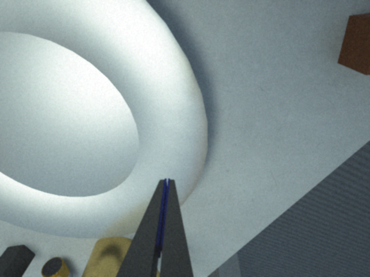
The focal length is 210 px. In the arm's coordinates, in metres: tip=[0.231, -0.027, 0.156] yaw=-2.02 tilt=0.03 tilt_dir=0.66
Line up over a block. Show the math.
Block: pixel (16, 261)
Spot straight below the gripper: (176, 127)
Gap right in the image ≈ -0.203 m
Gap up in the image ≈ -0.189 m
Image right, in the arm's axes = (cos(yaw), sin(yaw)) = (cos(-2.02), sin(-2.02)) = (-0.434, -0.901)
Image up, in the arm's axes = (-sin(yaw), cos(yaw)) = (0.901, -0.434)
Move = gap right * image right + gap up * image up = -0.203 * (-0.434, -0.901) + (-0.189) * (0.901, -0.434) = (-0.082, 0.265) m
Target = tip + move = (0.231, -0.027) + (-0.082, 0.265) = (0.149, 0.238) m
Distance to move = sqrt((-0.082)^2 + 0.265^2) = 0.277 m
Lined up already (within 0.02 m)? 0.277 >= 0.02, so no
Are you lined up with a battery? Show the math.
Battery: pixel (55, 268)
Spot straight below the gripper: (176, 127)
Gap right in the image ≈ -0.164 m
Gap up in the image ≈ -0.213 m
Image right, in the arm's axes = (cos(yaw), sin(yaw)) = (cos(-2.02), sin(-2.02)) = (-0.434, -0.901)
Image up, in the arm's axes = (-sin(yaw), cos(yaw)) = (0.901, -0.434)
Move = gap right * image right + gap up * image up = -0.164 * (-0.434, -0.901) + (-0.213) * (0.901, -0.434) = (-0.121, 0.240) m
Target = tip + move = (0.231, -0.027) + (-0.121, 0.240) = (0.110, 0.213) m
Distance to move = sqrt((-0.121)^2 + 0.240^2) = 0.269 m
Lined up (within 0.02 m)? 0.269 >= 0.02, so no
